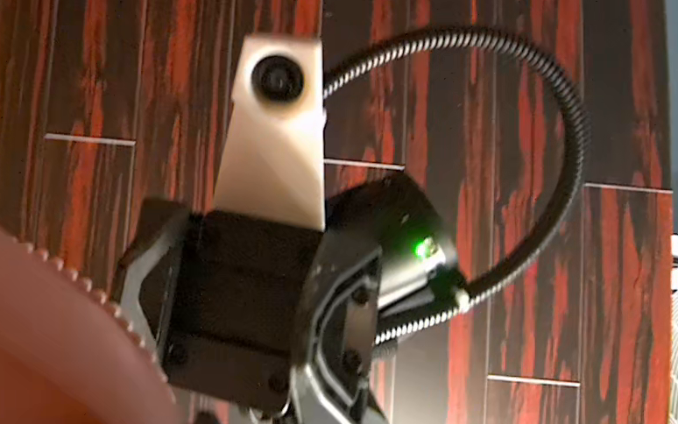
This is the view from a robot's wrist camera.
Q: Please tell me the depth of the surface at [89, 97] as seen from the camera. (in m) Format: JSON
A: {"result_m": 0.666}
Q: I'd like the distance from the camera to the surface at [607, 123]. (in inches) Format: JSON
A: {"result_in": 33.3}
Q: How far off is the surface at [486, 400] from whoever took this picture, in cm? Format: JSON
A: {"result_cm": 82.5}
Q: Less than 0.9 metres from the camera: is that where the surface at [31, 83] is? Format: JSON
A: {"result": true}
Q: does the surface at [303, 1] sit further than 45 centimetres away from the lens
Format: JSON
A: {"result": true}
